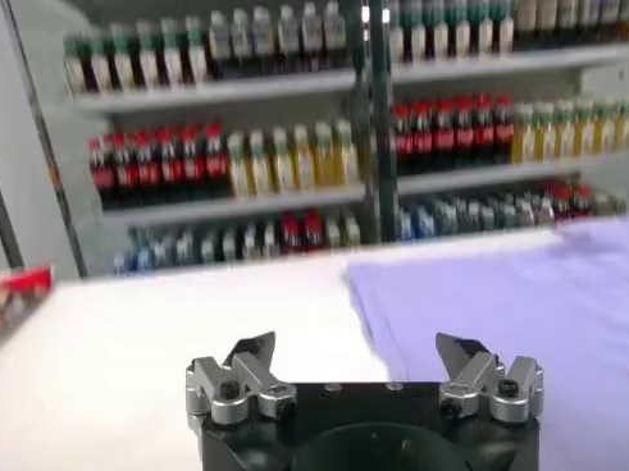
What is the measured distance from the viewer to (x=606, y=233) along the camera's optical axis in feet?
1.905

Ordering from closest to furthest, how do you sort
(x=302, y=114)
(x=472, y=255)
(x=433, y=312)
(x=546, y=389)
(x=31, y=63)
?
(x=546, y=389)
(x=433, y=312)
(x=472, y=255)
(x=31, y=63)
(x=302, y=114)

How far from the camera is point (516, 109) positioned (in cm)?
143.3

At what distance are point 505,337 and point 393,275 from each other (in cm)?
16.9

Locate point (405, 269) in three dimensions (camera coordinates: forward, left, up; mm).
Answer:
(544, -118, -44)

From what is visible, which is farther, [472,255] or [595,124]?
[595,124]

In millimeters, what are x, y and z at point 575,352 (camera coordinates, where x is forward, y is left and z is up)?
(355, -228, -102)

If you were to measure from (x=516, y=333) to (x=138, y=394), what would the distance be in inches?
13.60

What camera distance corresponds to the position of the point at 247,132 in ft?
5.299

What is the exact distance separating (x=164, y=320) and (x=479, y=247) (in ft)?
1.406

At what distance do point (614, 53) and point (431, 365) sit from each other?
1528mm

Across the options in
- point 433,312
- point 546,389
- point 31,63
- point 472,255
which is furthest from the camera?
point 31,63

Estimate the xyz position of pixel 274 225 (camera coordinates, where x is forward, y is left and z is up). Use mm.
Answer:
(1576, 145, 35)

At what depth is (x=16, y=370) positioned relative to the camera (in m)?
0.414

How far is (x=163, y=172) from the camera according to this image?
1.361 m

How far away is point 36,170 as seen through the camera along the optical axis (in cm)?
193.7

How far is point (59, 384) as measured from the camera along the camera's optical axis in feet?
1.265

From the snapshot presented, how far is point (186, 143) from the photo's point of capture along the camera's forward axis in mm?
1357

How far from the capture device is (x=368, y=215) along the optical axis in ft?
4.659

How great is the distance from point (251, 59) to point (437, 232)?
0.841 m

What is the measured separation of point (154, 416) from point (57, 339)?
0.202 meters

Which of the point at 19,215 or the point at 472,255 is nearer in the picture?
the point at 472,255

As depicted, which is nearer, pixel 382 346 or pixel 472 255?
pixel 382 346
